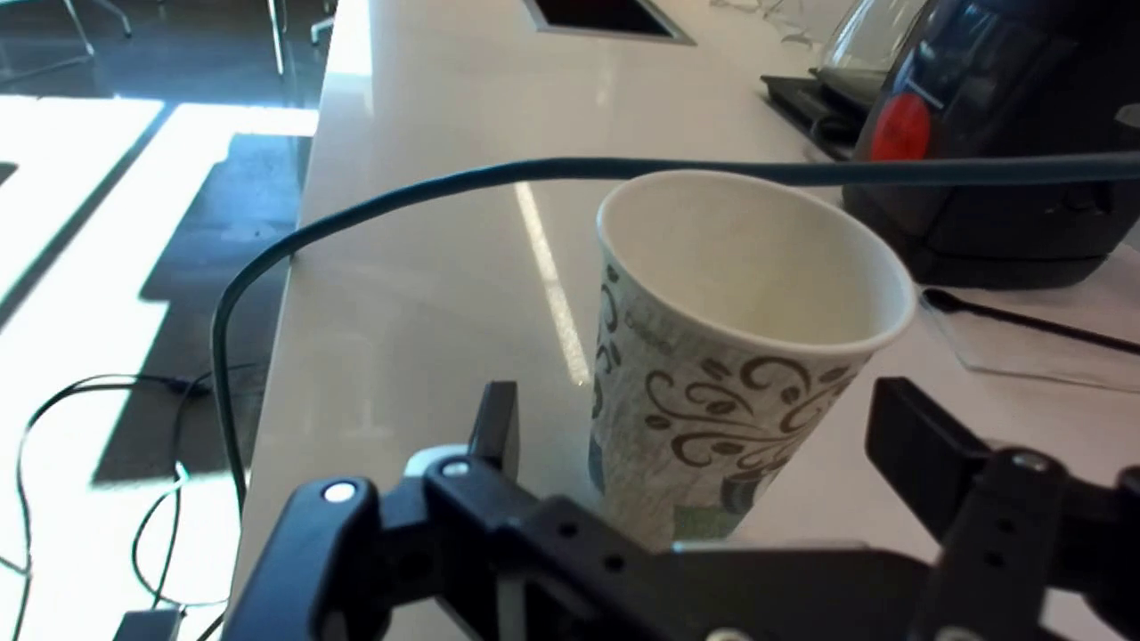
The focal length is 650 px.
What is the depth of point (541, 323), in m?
0.321
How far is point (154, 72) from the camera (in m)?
2.594
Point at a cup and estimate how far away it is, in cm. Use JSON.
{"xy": [758, 290], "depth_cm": 21.0}
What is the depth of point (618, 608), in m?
0.075
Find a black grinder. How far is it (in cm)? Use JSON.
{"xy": [1011, 83], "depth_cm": 33.7}
